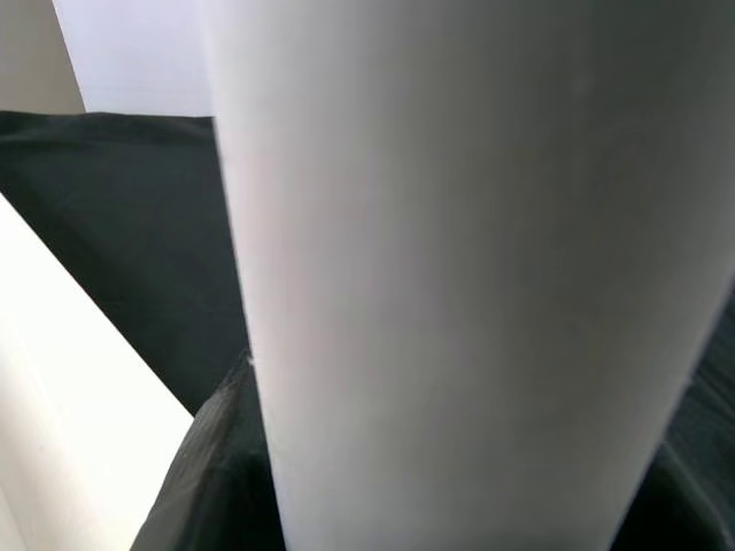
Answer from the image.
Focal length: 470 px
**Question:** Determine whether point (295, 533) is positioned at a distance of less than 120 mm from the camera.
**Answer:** yes

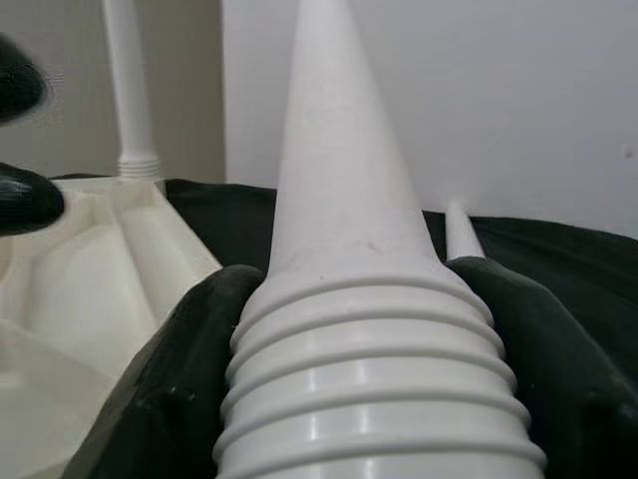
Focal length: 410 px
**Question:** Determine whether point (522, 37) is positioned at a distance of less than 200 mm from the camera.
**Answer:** no

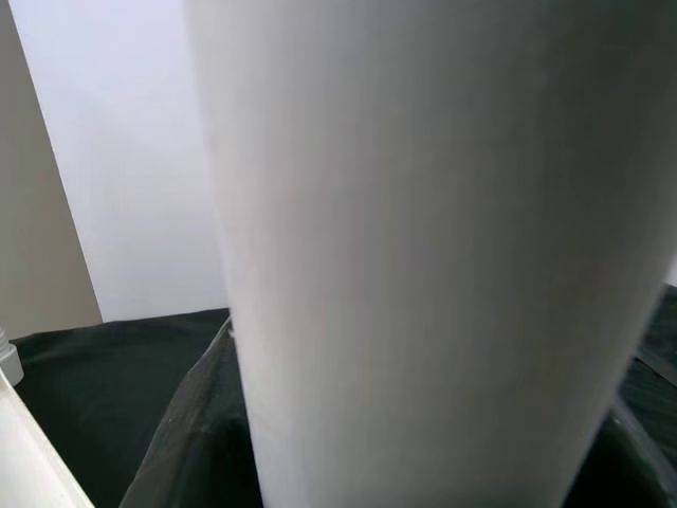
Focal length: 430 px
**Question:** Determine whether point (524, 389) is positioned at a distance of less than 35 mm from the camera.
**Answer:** no

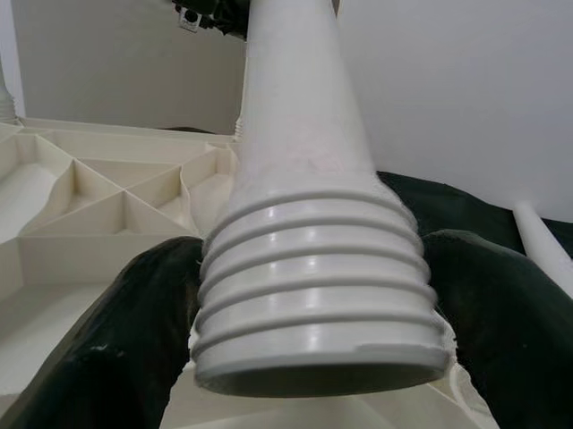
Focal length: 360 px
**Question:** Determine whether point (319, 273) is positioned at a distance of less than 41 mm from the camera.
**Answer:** no

